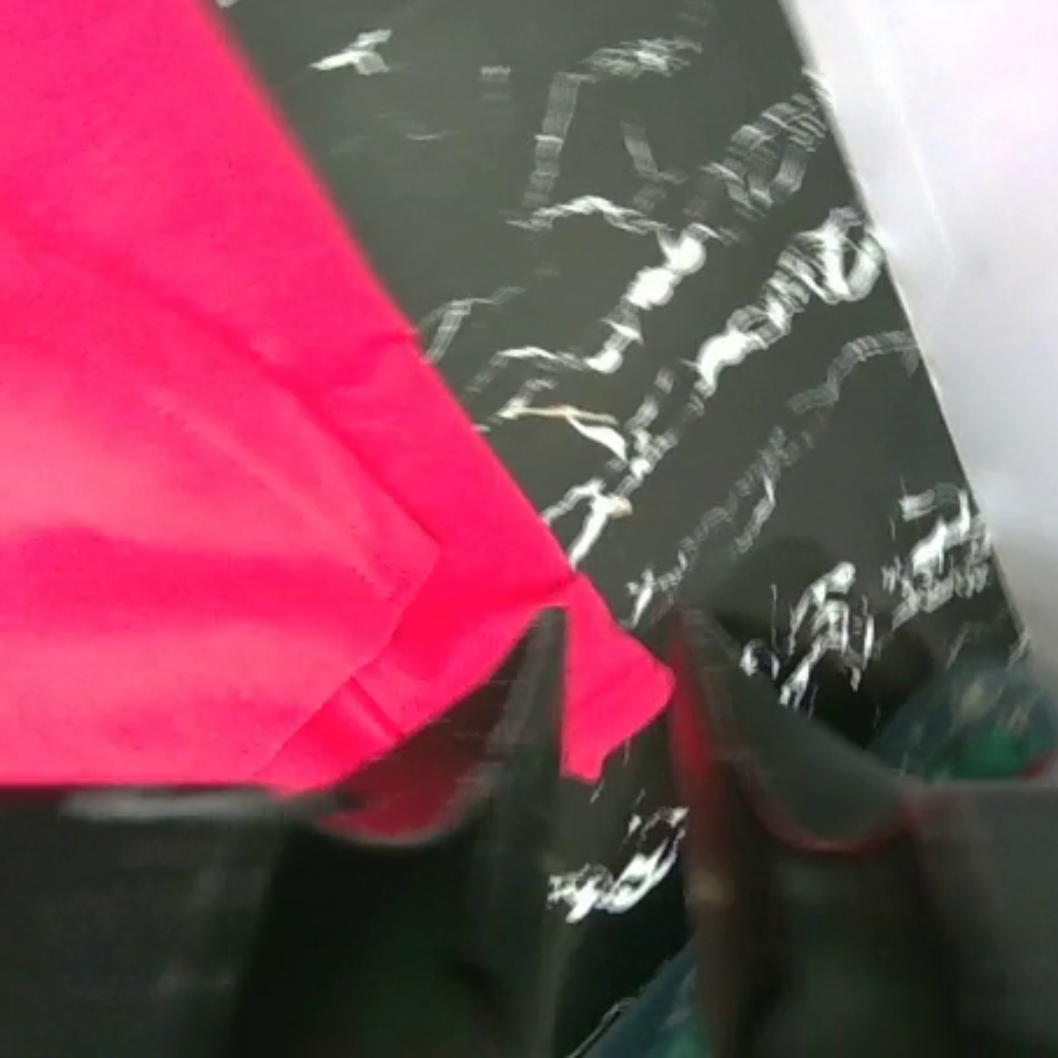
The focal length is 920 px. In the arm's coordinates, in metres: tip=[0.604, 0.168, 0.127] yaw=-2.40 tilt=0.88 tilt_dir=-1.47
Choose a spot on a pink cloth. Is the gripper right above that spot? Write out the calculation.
Pink cloth: at (203, 539)
Where the gripper would land: (386, 520)
Error right in the picture ≈ -0.043 m
Error up in the picture ≈ 0.001 m
Picture right, in the arm's axes = (cos(yaw), sin(yaw)) = (cos(-2.40), sin(-2.40)) = (-0.737, -0.675)
Picture up, in the arm's axes = (-sin(yaw), cos(yaw)) = (0.675, -0.737)
Move = error right × picture right + error up × picture up = -0.043 × (-0.737, -0.675) + 0.001 × (0.675, -0.737) = (0.032, 0.028) m
New position = tip + move = (0.604, 0.168) + (0.032, 0.028) = (0.636, 0.196) m
Distance to move = √(0.032² + 0.028²) = 0.043 m
Lined up (within 0.02 m)? 0.043 ≥ 0.02, so no
